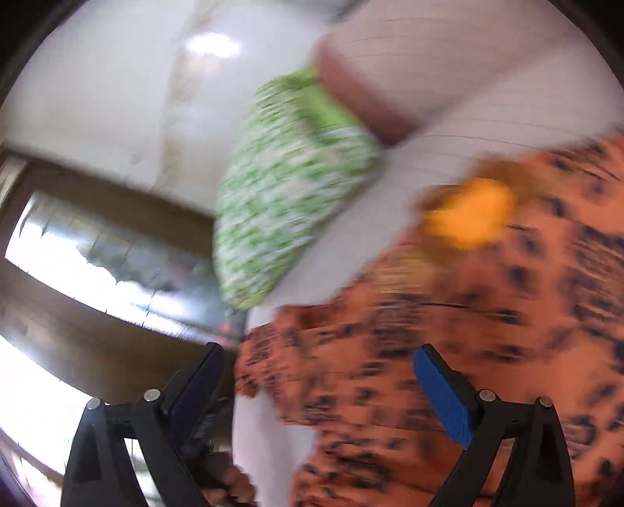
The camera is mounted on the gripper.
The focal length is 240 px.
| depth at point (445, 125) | 251mm |
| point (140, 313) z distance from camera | 787mm |
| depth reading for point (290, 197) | 384mm |
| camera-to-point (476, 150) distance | 197mm |
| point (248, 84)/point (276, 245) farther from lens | point (248, 84) |
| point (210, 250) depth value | 1012mm |
